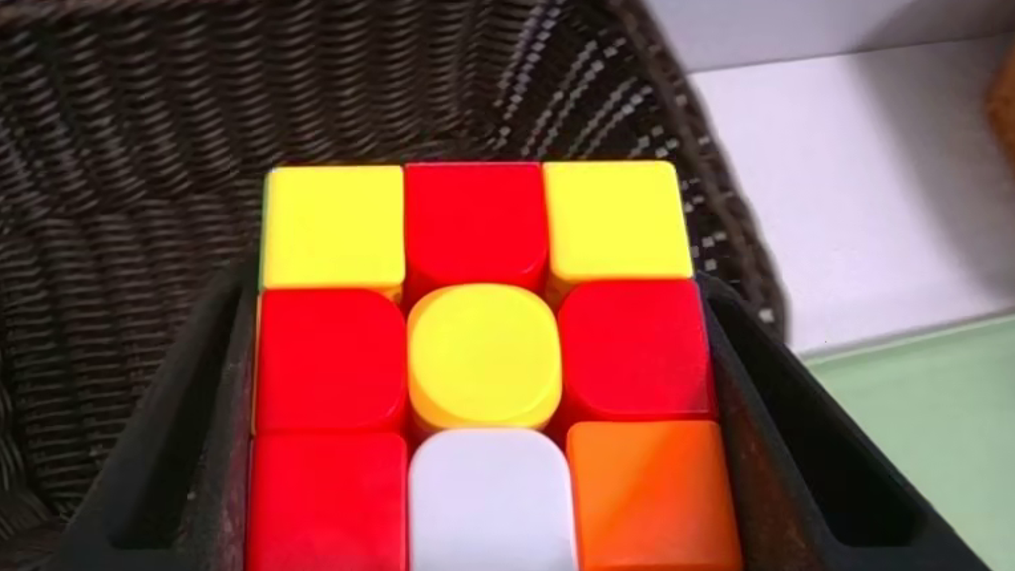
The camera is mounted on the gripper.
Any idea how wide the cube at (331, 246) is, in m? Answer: Maybe 0.020 m.
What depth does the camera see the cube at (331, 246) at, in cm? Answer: Its depth is about 12.1 cm.
